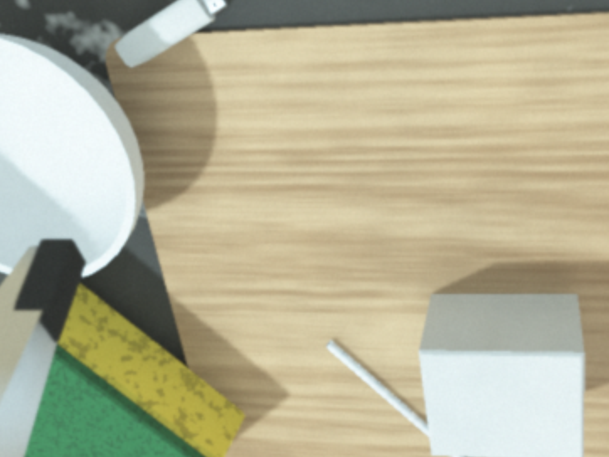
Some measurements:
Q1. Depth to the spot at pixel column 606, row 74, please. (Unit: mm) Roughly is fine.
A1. 203

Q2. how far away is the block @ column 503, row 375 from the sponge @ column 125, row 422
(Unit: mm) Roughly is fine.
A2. 151

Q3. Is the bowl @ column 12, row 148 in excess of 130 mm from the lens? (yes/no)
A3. yes

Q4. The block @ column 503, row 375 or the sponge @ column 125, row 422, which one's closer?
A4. block

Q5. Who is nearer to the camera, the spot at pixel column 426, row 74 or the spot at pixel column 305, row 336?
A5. spot at pixel column 426, row 74

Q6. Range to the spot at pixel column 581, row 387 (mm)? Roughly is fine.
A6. 219

